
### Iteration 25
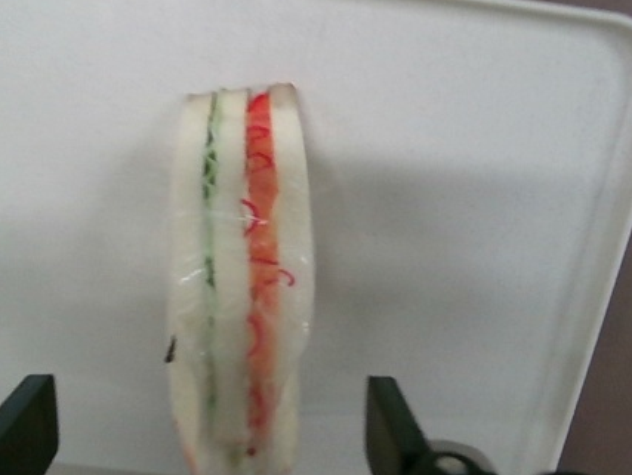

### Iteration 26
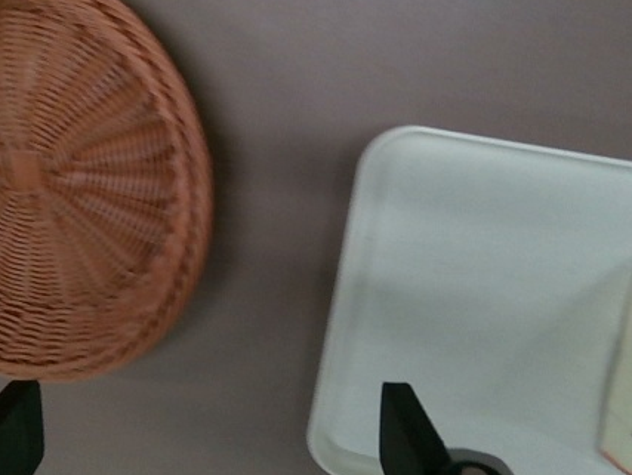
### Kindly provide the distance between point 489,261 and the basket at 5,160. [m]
Roughly 0.348 m

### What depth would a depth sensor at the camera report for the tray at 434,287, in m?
Roughly 0.396 m

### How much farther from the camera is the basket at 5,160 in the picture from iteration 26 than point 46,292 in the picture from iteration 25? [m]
0.146 m

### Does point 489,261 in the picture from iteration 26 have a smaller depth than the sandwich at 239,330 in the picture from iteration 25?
Nope

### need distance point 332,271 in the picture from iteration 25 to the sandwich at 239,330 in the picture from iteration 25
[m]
Roughly 0.081 m

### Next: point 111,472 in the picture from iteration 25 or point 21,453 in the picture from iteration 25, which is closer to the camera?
Point 21,453 in the picture from iteration 25

